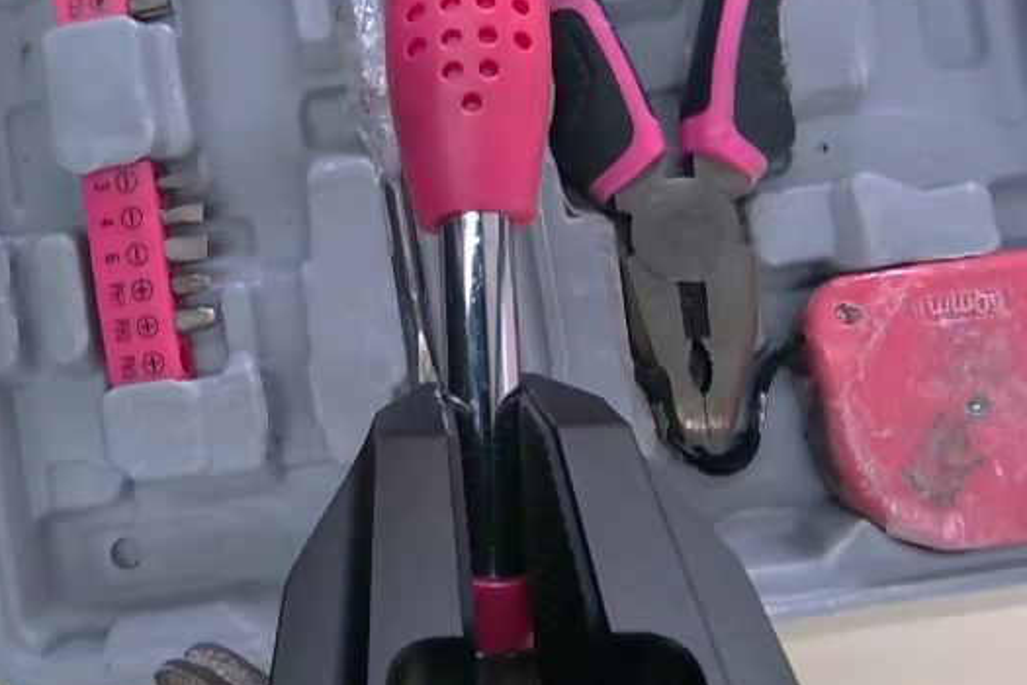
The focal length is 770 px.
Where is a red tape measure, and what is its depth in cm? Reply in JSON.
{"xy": [930, 411], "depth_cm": 15.3}
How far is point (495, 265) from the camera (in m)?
0.098
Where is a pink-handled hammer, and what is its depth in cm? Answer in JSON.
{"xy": [466, 22], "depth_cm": 9.6}
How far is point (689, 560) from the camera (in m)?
0.064
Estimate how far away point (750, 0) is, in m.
0.156
